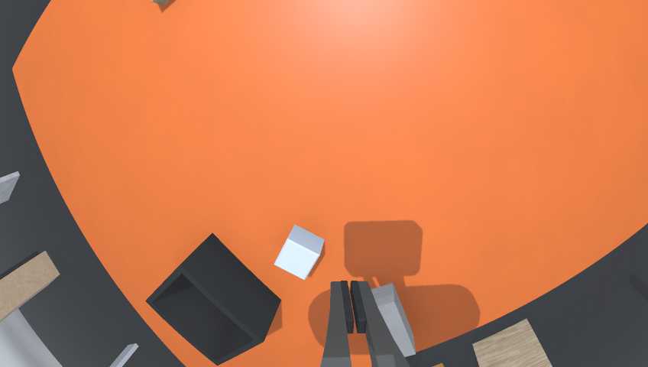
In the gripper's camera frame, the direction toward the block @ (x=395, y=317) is down.
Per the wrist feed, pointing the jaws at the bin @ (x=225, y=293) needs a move down.
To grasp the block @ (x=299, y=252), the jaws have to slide left.
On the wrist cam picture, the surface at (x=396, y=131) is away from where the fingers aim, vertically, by 55 mm up.
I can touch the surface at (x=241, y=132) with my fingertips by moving 85 mm left, 54 mm up and 189 mm forward.
